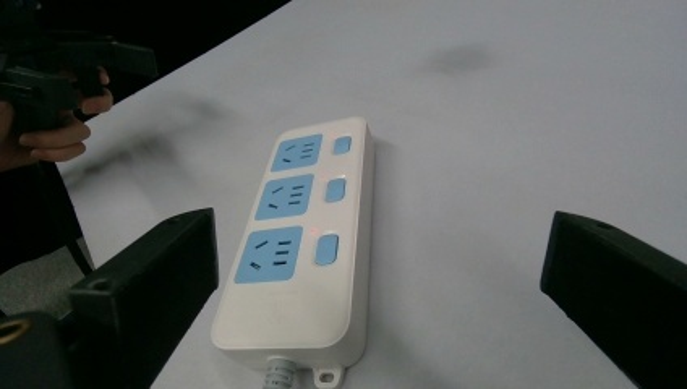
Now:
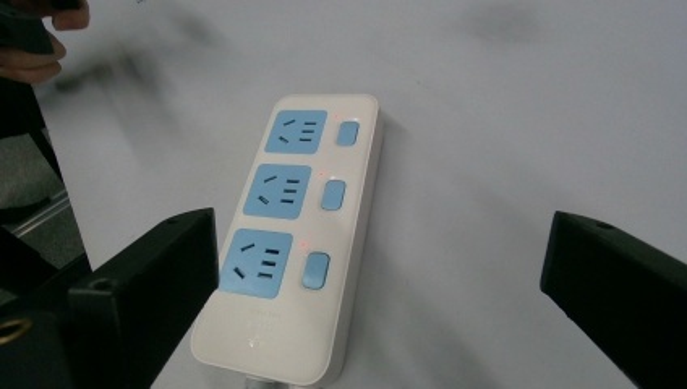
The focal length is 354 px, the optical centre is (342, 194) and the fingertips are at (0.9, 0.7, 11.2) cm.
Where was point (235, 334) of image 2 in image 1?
[255, 316]
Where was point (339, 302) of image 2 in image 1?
[352, 270]
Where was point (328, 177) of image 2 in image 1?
[329, 178]
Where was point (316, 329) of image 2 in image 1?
[333, 296]
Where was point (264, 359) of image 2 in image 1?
[285, 331]
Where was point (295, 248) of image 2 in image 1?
[306, 236]
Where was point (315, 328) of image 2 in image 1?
[331, 295]
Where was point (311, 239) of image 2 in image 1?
[319, 226]
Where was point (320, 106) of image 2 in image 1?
[315, 131]
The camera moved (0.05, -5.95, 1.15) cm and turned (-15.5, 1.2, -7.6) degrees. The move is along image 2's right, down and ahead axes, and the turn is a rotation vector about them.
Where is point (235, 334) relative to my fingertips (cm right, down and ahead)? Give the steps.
Match in image 1: (255, 316)
Lens distortion: small
Corrected for the turn = (255, 316) rotated by (15.5, -1.2, 7.6) degrees = (243, 204)
Shift in y = 204 − 334 = -130 px
Pixels from centre = 204 − 194 = 10 px
Depth = (focal length × move down − pixels from centre × move ahead) ÷ shift = (354 × (-5.95) − 10 × 1.15) ÷ (-130) = (-2106.3 − 11.5) ÷ (-130) = -2117.8 ÷ (-130) = 16.3 cm
Right of the camera = (x − centre x) × depth ÷ focal length = (235 − 342) × 16.3 ÷ 354 = -4.9 cm
Down from the camera = (y − centre y) × depth ÷ focal length = (334 − 194) × 16.3 ÷ 354 = 6.4 cm
From the fingertips = (right, down, depth) − fingertips = (-4.9, 6.4, 16.3) − (0.9, 0.7, 11.2) = (-5.8, 5.7, 5.1) cm
Between the fingers? no
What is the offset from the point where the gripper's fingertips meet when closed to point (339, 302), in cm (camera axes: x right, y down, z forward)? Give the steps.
Match in image 1: (352, 270)
Lens distortion: small
Corrected for the turn = (352, 270) rotated by (15.5, -1.2, 7.6) degrees = (341, 173)
Shift in y = 173 − 302 = -129 px
Pixels from centre = 173 − 194 = -21 px
Depth = (focal length × move down − pixels from centre × move ahead) ÷ shift = (354 × (-5.95) − (-21) × 1.15) ÷ (-129) = (-2106.3 − (-24.15)) ÷ (-129) = -2082.15 ÷ (-129) = 16.1 cm
Right of the camera = (x − centre x) × depth ÷ focal length = (339 − 342) × 16.1 ÷ 354 = -0.1 cm
Down from the camera = (y − centre y) × depth ÷ focal length = (302 − 194) × 16.1 ÷ 354 = 4.9 cm
From the fingertips = (right, down, depth) − fingertips = (-0.1, 4.9, 16.1) − (0.9, 0.7, 11.2) = (-1.0, 4.2, 4.9) cm
Between the fingers? no
